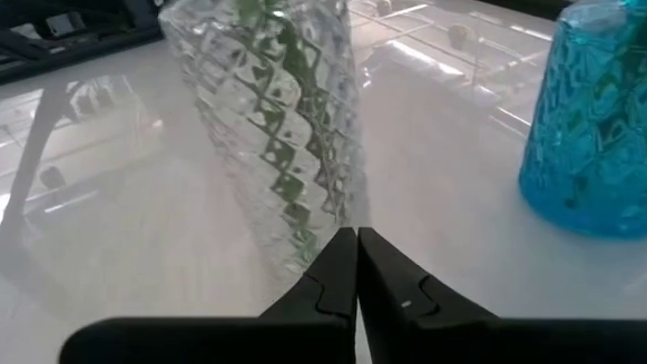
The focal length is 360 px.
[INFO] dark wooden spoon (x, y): not in frame
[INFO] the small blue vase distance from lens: 13.4 cm
